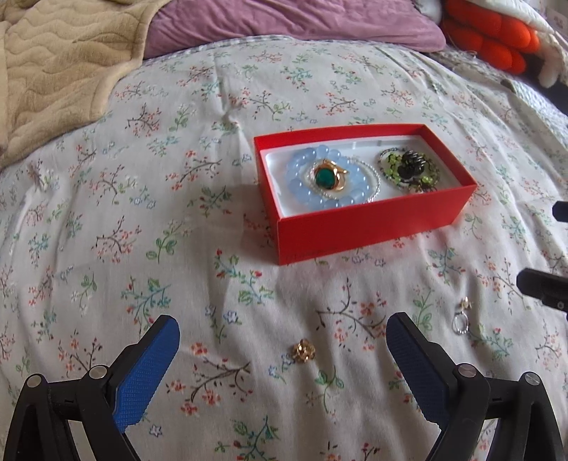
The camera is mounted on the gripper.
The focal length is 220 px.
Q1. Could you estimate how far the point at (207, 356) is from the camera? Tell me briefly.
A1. The point at (207, 356) has a depth from the camera of 0.159 m.

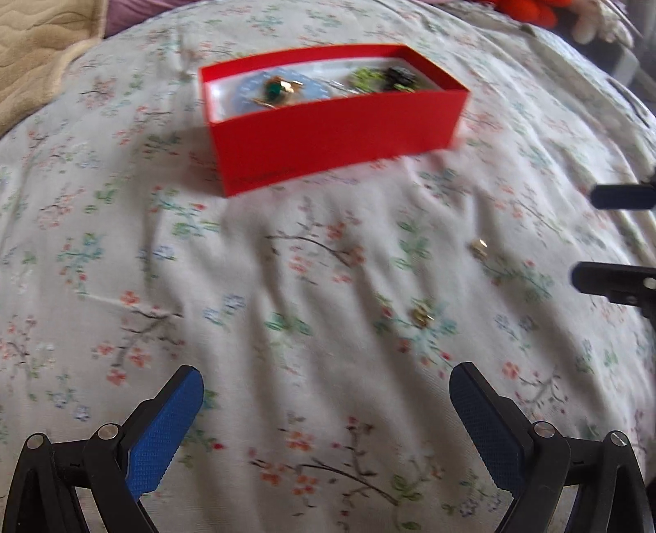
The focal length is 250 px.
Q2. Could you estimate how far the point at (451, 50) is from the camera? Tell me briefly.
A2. The point at (451, 50) has a depth from the camera of 0.315 m.

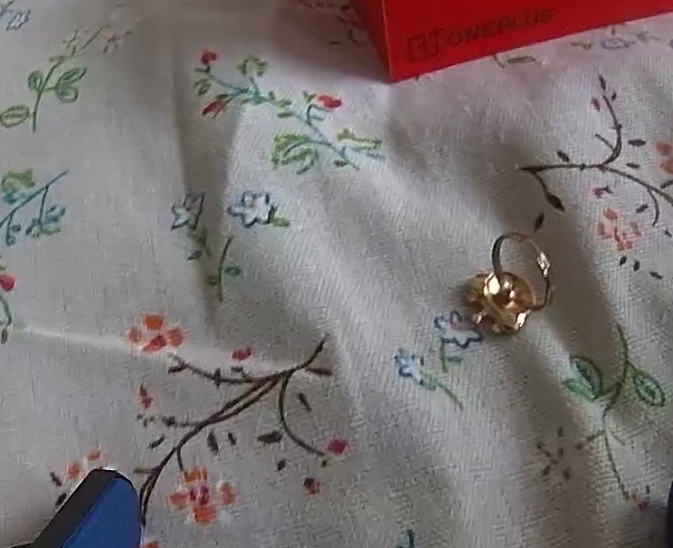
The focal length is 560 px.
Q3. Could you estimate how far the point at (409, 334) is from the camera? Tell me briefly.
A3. The point at (409, 334) has a depth from the camera of 0.126 m.

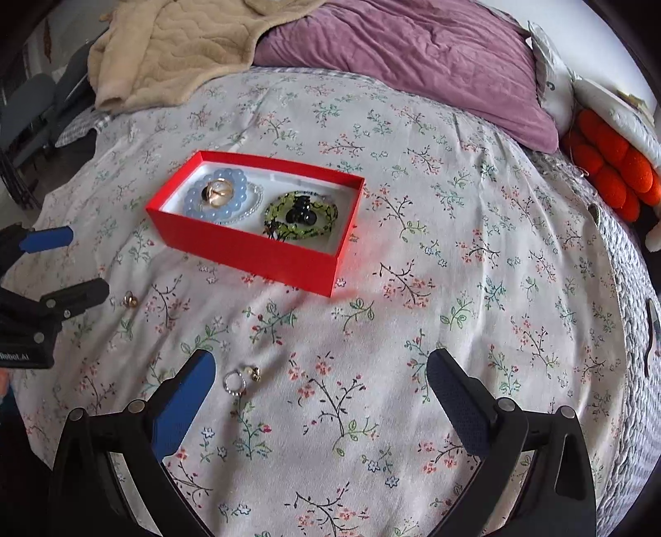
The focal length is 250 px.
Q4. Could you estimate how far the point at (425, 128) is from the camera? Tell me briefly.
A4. The point at (425, 128) has a depth from the camera of 0.315 m.

